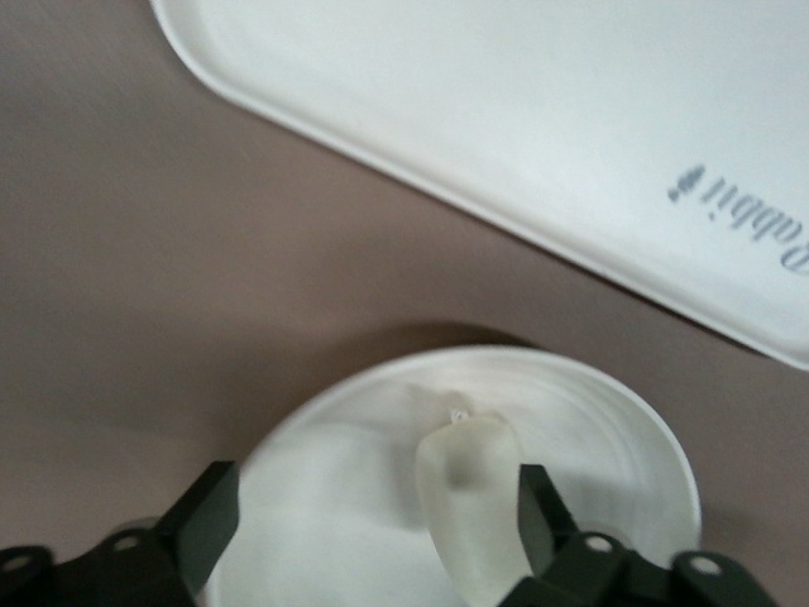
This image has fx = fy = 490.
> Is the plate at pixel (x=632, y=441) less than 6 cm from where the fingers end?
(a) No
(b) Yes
(a)
